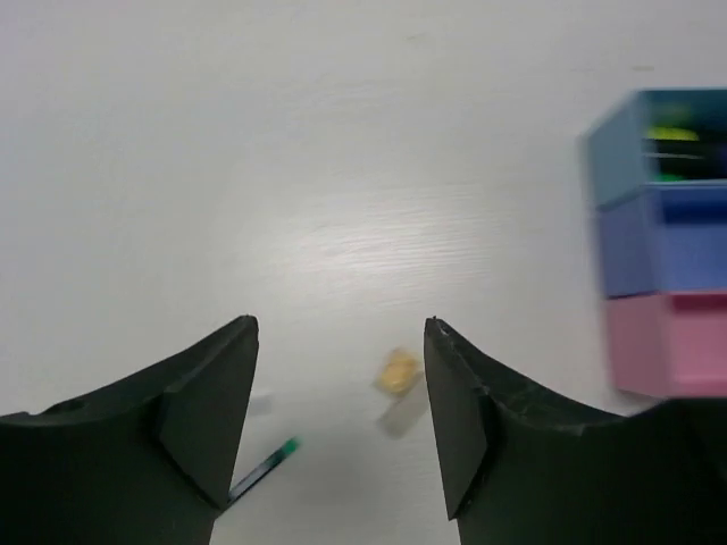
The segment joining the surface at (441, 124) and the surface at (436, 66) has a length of 5 cm.
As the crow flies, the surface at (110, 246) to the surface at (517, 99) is 37 cm.
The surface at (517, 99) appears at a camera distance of 39 cm.
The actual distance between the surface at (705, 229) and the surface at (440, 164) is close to 23 cm.
